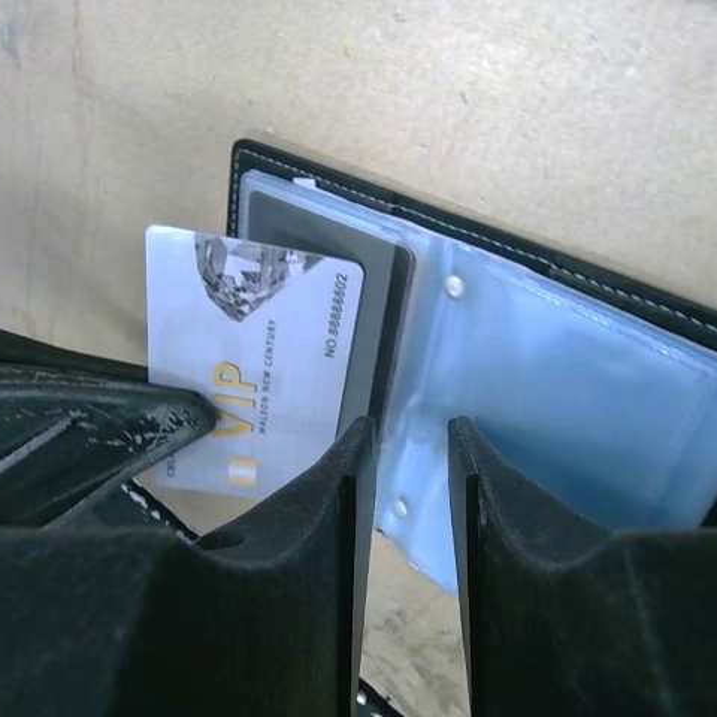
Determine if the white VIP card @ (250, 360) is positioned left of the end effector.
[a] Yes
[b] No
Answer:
[a]
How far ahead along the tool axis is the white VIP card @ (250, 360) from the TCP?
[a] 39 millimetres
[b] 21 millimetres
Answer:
[b]
